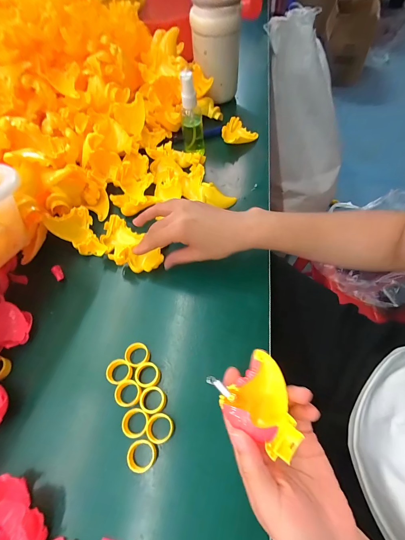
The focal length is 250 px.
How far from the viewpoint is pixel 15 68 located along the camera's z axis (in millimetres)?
407

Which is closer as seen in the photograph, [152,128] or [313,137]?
[152,128]

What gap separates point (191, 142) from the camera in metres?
0.464

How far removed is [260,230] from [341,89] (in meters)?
2.336

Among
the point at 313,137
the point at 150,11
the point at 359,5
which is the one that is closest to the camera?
the point at 150,11

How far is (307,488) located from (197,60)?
652mm

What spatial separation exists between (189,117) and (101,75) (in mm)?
158

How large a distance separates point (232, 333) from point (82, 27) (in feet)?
1.632

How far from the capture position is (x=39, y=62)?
0.428 meters

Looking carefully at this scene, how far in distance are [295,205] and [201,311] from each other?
869 millimetres

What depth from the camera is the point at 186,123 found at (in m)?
0.431

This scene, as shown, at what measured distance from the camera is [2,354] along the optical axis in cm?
29.7

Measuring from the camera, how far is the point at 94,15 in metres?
0.423

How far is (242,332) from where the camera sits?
0.303 meters

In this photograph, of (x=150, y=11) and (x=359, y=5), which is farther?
(x=359, y=5)

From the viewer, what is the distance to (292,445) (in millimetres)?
184

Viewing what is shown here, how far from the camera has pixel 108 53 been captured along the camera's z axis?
439 millimetres

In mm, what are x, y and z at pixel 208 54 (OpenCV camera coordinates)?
(14, -374, 483)

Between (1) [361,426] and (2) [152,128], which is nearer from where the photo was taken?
(1) [361,426]

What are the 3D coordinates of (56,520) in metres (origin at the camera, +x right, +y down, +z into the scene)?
(-0.135, 0.234, 0.224)

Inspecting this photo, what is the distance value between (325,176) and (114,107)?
33.47 inches

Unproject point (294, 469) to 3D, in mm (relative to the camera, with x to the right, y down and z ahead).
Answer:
(75, 162, 187)

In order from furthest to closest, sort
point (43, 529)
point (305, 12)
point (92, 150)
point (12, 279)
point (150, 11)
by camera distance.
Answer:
1. point (150, 11)
2. point (305, 12)
3. point (92, 150)
4. point (12, 279)
5. point (43, 529)
